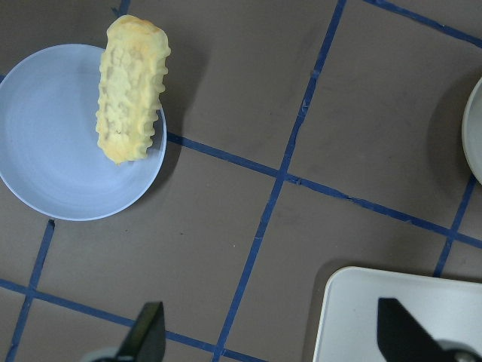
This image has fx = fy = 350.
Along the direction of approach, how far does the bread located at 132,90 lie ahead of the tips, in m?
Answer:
0.211 m
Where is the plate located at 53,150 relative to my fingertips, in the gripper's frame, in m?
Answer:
left by 0.241 m, up by 0.065 m, forward by 0.268 m
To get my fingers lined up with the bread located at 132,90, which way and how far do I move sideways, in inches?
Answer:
left by 4.9 in
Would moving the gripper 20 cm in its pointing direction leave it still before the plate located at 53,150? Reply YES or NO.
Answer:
YES
